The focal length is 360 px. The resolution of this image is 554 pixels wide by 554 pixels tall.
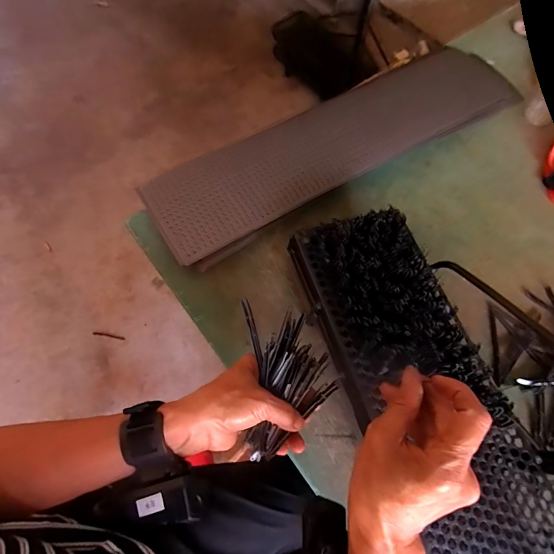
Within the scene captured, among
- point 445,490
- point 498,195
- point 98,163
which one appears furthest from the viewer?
point 98,163

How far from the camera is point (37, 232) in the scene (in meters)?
1.151

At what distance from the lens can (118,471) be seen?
29.5 cm

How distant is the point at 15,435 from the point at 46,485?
0.156 feet

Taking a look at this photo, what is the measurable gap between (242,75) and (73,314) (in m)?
1.102

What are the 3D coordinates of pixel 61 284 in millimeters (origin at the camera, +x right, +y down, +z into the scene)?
(-642, 21, 1072)

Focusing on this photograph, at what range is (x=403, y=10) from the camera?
1123 millimetres

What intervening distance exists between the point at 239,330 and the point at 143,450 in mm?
194

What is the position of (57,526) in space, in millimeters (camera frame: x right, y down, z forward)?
(-206, 234, 337)

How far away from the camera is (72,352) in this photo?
1002mm

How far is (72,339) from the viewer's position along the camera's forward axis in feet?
3.316

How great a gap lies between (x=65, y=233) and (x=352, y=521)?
1211 millimetres

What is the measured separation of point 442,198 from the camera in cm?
57.1

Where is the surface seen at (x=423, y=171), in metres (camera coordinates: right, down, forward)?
(0.241, -0.173, 0.590)

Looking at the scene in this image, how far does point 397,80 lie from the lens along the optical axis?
59.5 centimetres

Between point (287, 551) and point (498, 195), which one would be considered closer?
point (287, 551)

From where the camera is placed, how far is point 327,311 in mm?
393

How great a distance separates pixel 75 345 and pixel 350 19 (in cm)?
145.1

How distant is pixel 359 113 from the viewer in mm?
551

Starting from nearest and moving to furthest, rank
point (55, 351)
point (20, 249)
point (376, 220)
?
point (376, 220)
point (55, 351)
point (20, 249)

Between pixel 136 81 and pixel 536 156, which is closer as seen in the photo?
pixel 536 156

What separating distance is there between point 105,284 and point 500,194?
101.1 cm

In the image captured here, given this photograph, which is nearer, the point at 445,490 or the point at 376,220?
the point at 445,490
